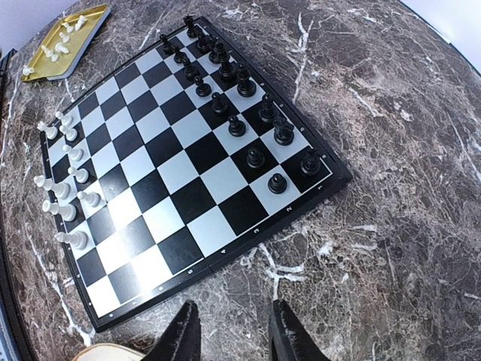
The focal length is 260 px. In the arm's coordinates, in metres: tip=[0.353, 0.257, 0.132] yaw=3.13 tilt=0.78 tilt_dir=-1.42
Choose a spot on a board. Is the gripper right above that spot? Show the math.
Board: at (184, 206)
Where the gripper would land: (257, 286)
Offset right in the picture ≈ -0.061 m
Offset up in the picture ≈ 0.069 m
Picture right, in the arm's axes = (cos(yaw), sin(yaw)) = (cos(3.13), sin(3.13)) = (-1.000, 0.012)
Picture up, in the arm's axes = (-sin(yaw), cos(yaw)) = (-0.012, -1.000)
Move = offset right × picture right + offset up × picture up = -0.061 × (-1.000, 0.012) + 0.069 × (-0.012, -1.000) = (0.060, -0.070) m
Target = tip + move = (0.353, 0.257) + (0.060, -0.070) = (0.413, 0.187) m
Distance to move = √(0.060² + (-0.070)²) = 0.092 m
Lined up (within 0.02 m)? 0.092 ≥ 0.02, so no
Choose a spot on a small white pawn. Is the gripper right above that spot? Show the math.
Small white pawn: at (80, 174)
Where the gripper would land: (257, 286)
Offset right in the picture ≈ -0.182 m
Offset up in the picture ≈ 0.104 m
Picture right, in the arm's axes = (cos(yaw), sin(yaw)) = (cos(3.13), sin(3.13)) = (-1.000, 0.012)
Picture up, in the arm's axes = (-sin(yaw), cos(yaw)) = (-0.012, -1.000)
Move = offset right × picture right + offset up × picture up = -0.182 × (-1.000, 0.012) + 0.104 × (-0.012, -1.000) = (0.181, -0.106) m
Target = tip + move = (0.353, 0.257) + (0.181, -0.106) = (0.534, 0.151) m
Distance to move = √(0.181² + (-0.106)²) = 0.210 m
Lined up (within 0.02 m)? 0.210 ≥ 0.02, so no
